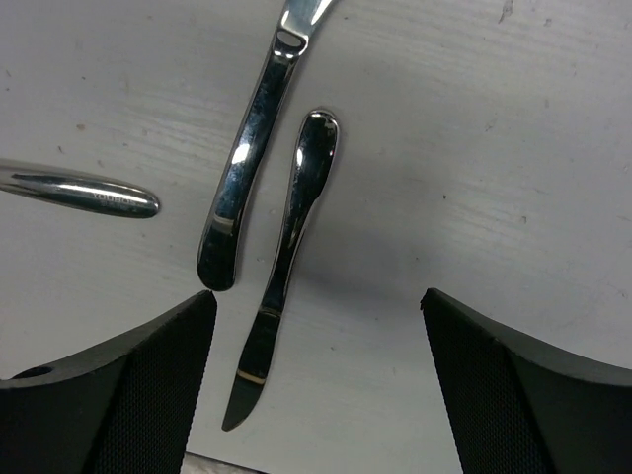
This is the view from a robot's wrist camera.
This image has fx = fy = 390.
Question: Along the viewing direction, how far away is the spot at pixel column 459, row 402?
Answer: 4.4 inches

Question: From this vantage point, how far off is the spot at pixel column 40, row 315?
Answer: 8.3 inches

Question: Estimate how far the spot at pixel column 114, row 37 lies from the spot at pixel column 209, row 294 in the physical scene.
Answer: 4.2 inches

